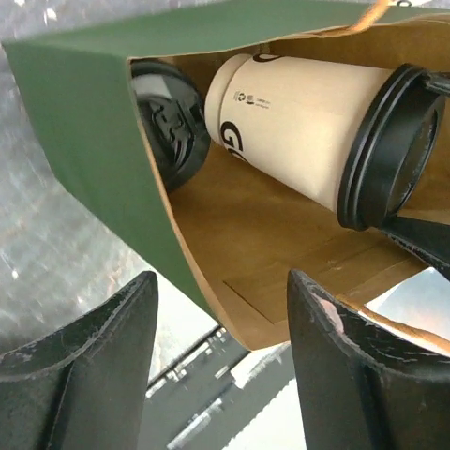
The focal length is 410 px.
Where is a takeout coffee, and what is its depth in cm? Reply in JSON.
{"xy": [328, 124], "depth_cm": 19.5}
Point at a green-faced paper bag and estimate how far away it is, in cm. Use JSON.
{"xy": [234, 230], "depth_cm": 27.2}
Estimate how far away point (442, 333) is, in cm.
63.1
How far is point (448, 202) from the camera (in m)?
0.26
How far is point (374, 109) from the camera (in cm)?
17.9
